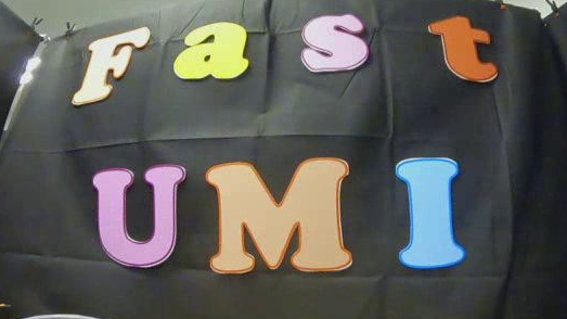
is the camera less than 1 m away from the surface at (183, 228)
yes
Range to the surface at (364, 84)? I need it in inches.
approx. 29 in
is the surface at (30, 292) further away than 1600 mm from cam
no
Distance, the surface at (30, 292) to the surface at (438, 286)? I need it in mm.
approx. 968 mm
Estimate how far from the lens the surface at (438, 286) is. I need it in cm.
approx. 59 cm
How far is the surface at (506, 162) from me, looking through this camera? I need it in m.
approx. 0.65 m
